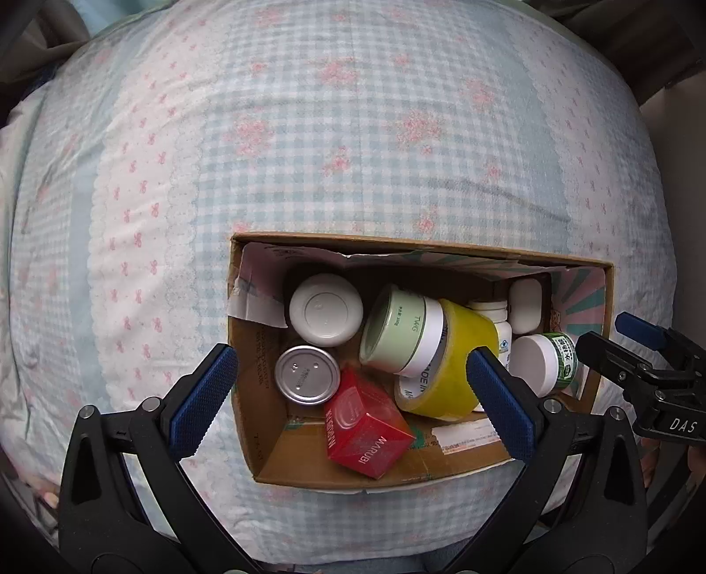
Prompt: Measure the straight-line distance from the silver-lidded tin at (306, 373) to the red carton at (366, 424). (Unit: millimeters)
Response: 76 millimeters

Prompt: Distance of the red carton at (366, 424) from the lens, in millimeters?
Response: 137 millimeters

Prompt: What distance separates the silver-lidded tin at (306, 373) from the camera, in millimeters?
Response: 199 millimeters

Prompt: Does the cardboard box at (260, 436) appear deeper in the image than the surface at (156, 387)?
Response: No

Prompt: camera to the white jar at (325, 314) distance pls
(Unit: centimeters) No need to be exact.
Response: 19 centimeters

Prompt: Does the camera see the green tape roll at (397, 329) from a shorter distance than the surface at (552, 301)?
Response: Yes

